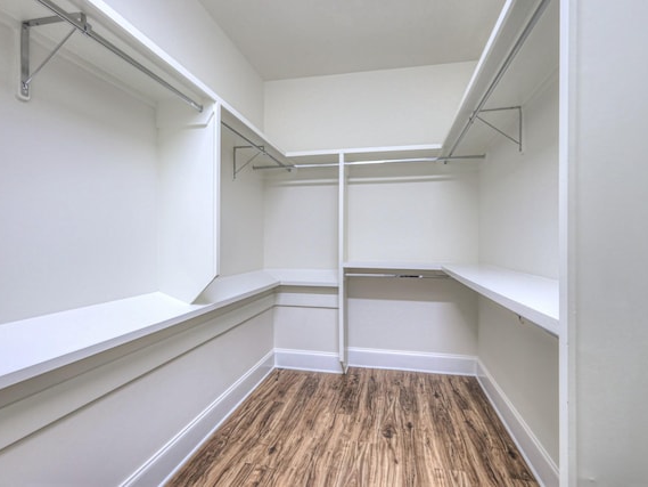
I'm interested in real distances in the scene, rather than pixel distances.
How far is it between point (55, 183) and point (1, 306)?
448mm

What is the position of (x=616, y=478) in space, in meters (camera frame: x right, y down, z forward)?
(0.64, 0.51, 0.60)

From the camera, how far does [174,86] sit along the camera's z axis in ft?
4.42

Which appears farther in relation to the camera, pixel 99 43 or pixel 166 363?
pixel 166 363

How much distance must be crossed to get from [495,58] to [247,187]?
194 centimetres

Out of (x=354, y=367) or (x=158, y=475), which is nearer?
(x=158, y=475)

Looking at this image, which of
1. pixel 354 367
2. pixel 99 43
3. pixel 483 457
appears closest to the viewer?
pixel 99 43

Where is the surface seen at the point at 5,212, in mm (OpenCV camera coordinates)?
(-1019, -98, 947)

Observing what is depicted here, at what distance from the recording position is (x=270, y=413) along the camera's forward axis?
76.9 inches

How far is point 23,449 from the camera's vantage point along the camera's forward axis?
2.88ft

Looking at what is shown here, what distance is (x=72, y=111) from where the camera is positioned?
3.75 feet

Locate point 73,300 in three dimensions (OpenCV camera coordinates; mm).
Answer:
(-976, 223, 1146)

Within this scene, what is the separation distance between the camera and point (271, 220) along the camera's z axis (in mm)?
2811

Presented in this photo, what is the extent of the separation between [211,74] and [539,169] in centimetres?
216

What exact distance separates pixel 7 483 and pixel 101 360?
1.16ft

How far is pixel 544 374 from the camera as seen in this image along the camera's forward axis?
1334 mm

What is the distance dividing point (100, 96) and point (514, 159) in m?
2.19

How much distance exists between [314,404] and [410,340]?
1.04 metres

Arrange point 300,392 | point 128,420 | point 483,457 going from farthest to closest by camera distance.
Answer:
point 300,392, point 483,457, point 128,420

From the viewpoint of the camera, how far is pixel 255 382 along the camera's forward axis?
231 centimetres

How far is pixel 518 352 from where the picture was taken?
1634mm

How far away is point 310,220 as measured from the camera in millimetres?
2740

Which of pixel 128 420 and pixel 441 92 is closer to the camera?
pixel 128 420
